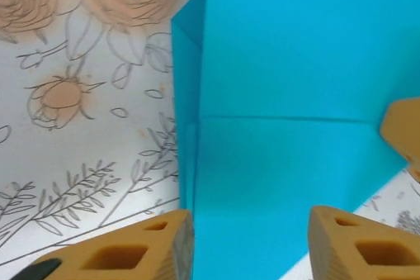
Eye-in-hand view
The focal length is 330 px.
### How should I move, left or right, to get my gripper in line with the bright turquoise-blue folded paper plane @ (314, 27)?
right

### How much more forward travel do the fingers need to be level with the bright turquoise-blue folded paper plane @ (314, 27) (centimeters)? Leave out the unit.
5.5

